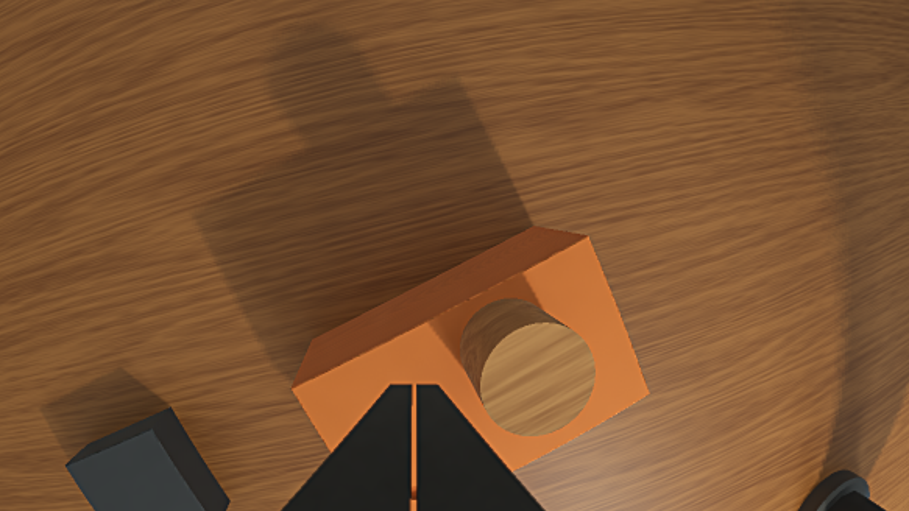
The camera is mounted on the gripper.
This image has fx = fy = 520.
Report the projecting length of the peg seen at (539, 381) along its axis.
4.0 centimetres

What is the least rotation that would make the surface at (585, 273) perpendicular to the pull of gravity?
0 deg

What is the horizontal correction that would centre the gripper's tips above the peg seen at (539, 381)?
4.1 centimetres

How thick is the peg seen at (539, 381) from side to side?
3.8 centimetres

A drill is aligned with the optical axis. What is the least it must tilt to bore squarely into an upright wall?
80 deg

